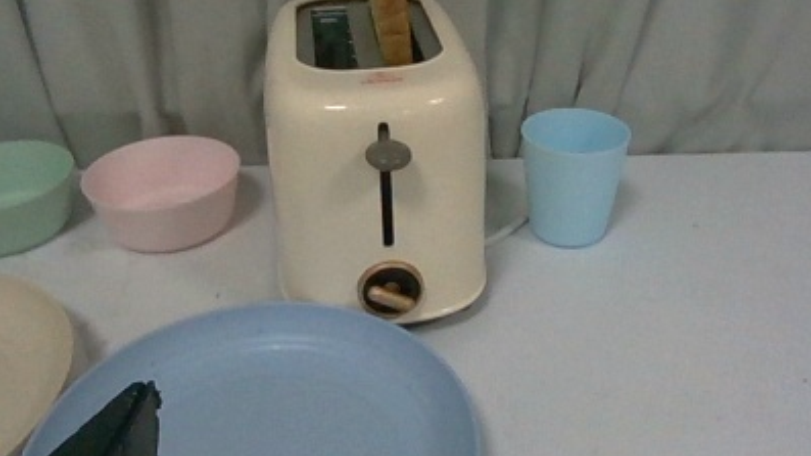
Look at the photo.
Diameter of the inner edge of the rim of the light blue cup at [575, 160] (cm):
7 centimeters
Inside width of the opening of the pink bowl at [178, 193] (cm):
10 centimeters
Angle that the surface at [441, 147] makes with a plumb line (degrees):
8 degrees
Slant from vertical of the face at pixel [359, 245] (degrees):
5 degrees
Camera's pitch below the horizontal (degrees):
32 degrees
